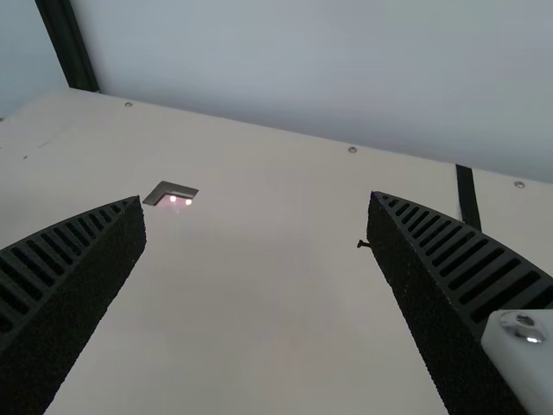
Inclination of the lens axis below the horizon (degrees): 44
